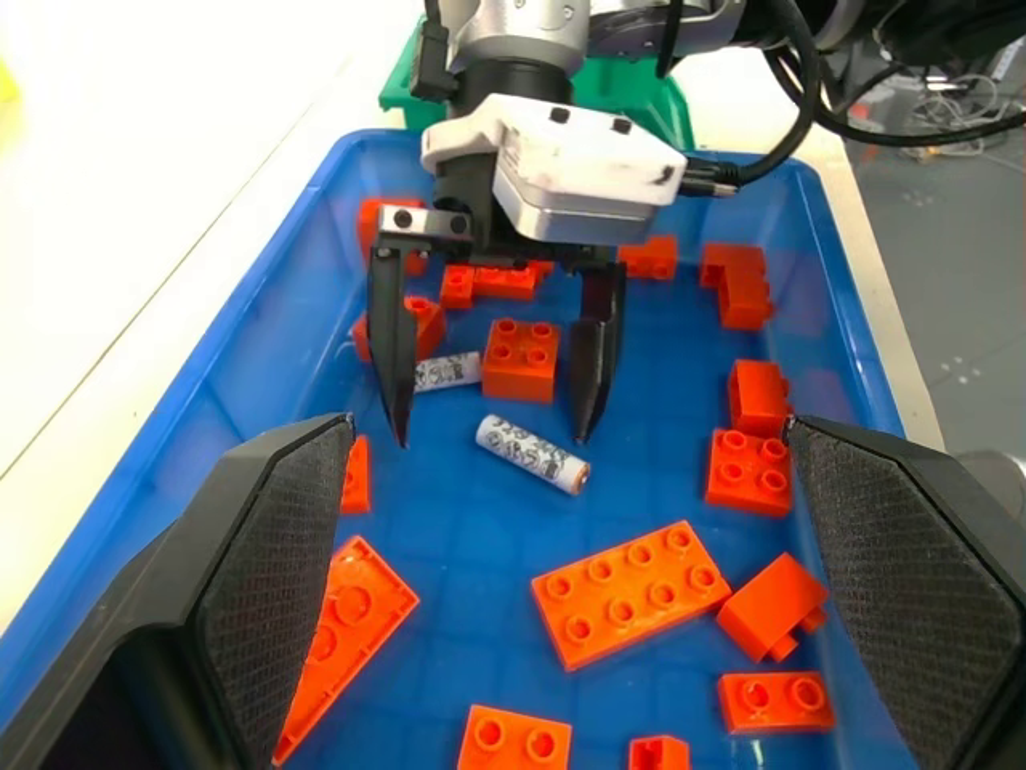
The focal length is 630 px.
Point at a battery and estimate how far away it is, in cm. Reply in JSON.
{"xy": [500, 437], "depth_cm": 23.9}
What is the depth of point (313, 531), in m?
0.08
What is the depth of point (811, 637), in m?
0.19
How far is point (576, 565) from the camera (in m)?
0.20
